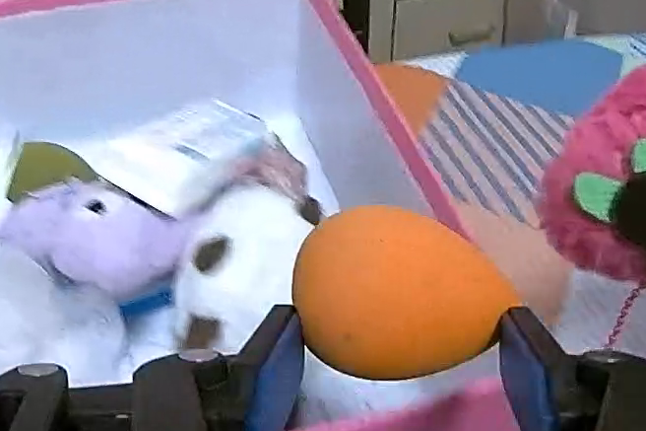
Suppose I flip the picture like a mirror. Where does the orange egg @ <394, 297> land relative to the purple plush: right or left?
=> Left.
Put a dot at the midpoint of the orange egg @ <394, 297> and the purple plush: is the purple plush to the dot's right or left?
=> Left.
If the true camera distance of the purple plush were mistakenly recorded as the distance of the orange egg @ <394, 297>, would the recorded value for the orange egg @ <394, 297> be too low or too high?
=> Too high.
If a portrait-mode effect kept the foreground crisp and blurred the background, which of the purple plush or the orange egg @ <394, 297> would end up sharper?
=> The orange egg.
